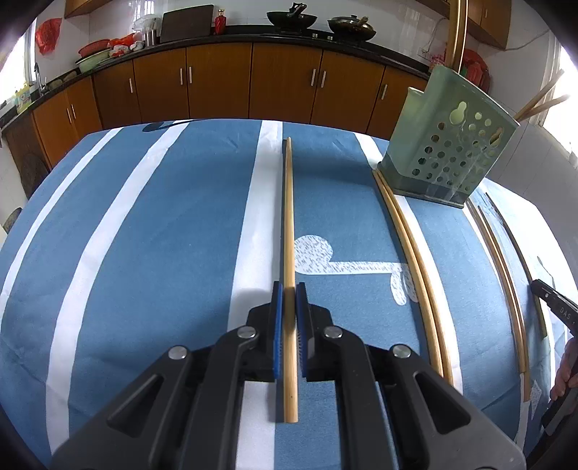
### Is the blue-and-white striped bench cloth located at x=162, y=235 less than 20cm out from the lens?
Yes

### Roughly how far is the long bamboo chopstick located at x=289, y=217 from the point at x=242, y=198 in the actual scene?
4.5cm

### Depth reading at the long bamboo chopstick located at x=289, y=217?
16.6cm

